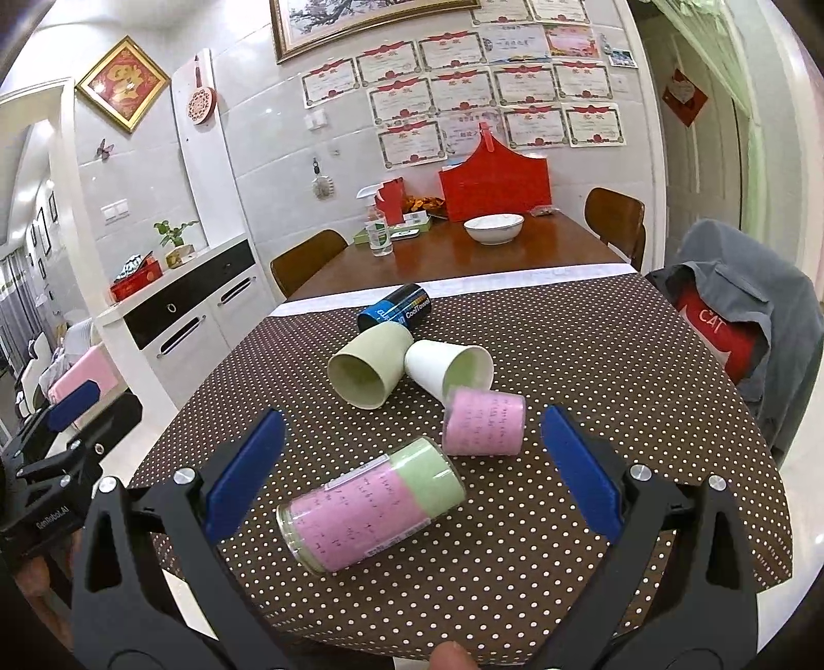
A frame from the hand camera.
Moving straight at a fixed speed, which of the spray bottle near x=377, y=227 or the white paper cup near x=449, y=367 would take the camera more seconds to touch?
the spray bottle
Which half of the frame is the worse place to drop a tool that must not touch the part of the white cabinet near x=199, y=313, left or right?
left
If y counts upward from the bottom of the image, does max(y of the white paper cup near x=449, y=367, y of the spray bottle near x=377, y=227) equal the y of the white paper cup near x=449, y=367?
no
